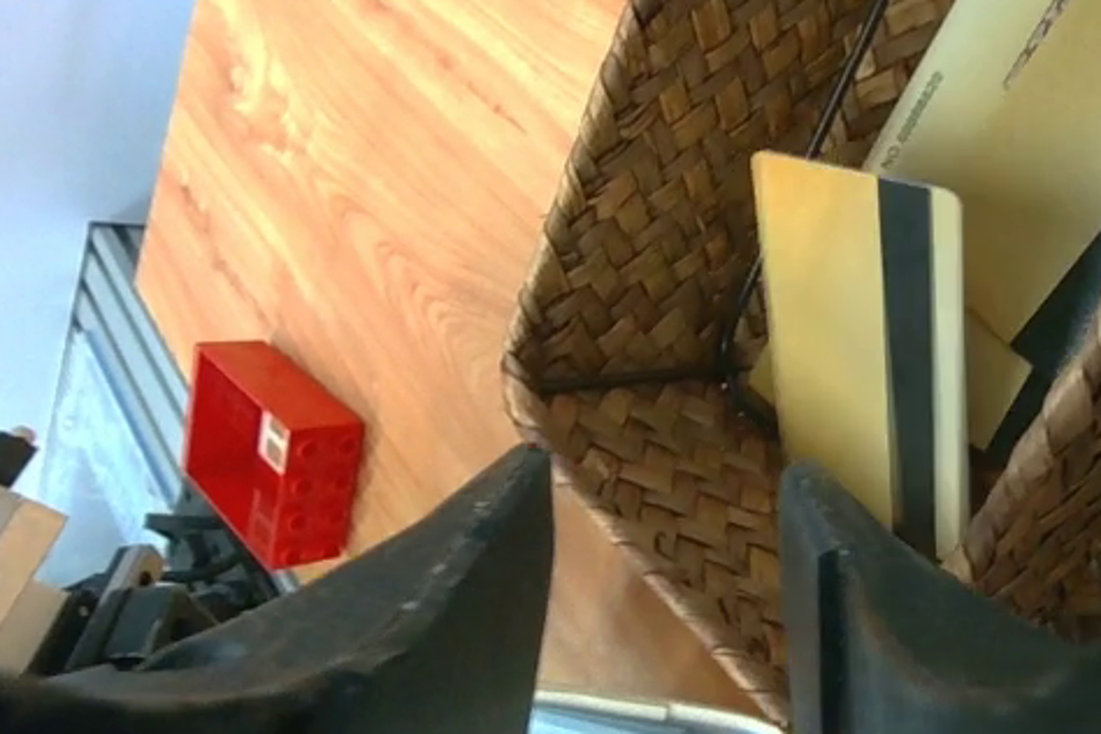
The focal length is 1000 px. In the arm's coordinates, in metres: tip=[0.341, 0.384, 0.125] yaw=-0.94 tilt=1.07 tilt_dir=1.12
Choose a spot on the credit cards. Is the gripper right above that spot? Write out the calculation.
Credit cards: at (1088, 87)
Spot straight below the gripper: (970, 429)
Gap right in the picture ≈ 0.028 m
Gap up in the picture ≈ 0.071 m
Picture right, in the arm's axes = (cos(yaw), sin(yaw)) = (cos(-0.94), sin(-0.94)) = (0.590, -0.808)
Picture up, in the arm's axes = (-sin(yaw), cos(yaw)) = (0.808, 0.590)
Move = gap right * picture right + gap up * picture up = 0.028 * (0.590, -0.808) + 0.071 * (0.808, 0.590) = (0.074, 0.019) m
New position = tip + move = (0.341, 0.384) + (0.074, 0.019) = (0.415, 0.403) m
Length of the move = sqrt(0.074^2 + 0.019^2) = 0.076 m
Lined up (within 0.02 m)? 0.076 >= 0.02, so no
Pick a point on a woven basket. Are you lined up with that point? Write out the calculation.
Woven basket: at (658, 147)
Spot straight below the gripper: (970, 429)
Gap right in the picture ≈ -0.045 m
Gap up in the picture ≈ 0.061 m
Picture right, in the arm's axes = (cos(yaw), sin(yaw)) = (cos(-0.94), sin(-0.94)) = (0.590, -0.808)
Picture up, in the arm's axes = (-sin(yaw), cos(yaw)) = (0.808, 0.590)
Move = gap right * picture right + gap up * picture up = -0.045 * (0.590, -0.808) + 0.061 * (0.808, 0.590) = (0.023, 0.072) m
New position = tip + move = (0.341, 0.384) + (0.023, 0.072) = (0.364, 0.456) m
Length of the move = sqrt(0.023^2 + 0.072^2) = 0.076 m
Lined up (within 0.02 m)? 0.076 >= 0.02, so no
